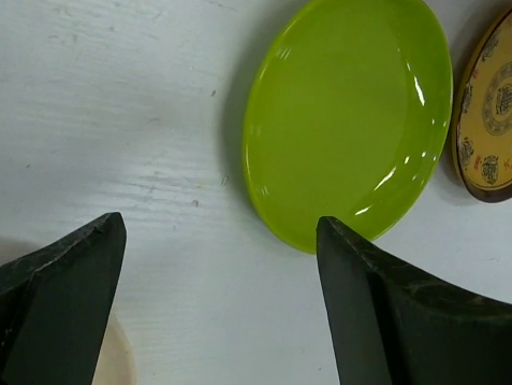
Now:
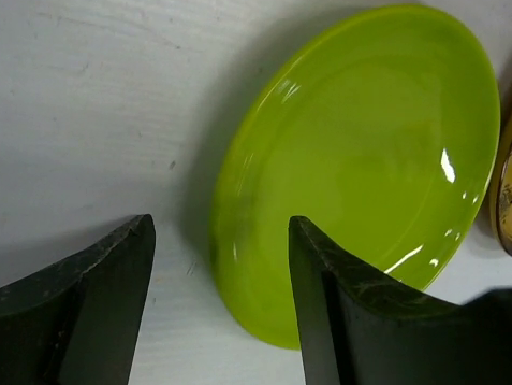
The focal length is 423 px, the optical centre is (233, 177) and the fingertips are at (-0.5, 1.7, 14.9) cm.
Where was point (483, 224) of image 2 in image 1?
[447, 167]
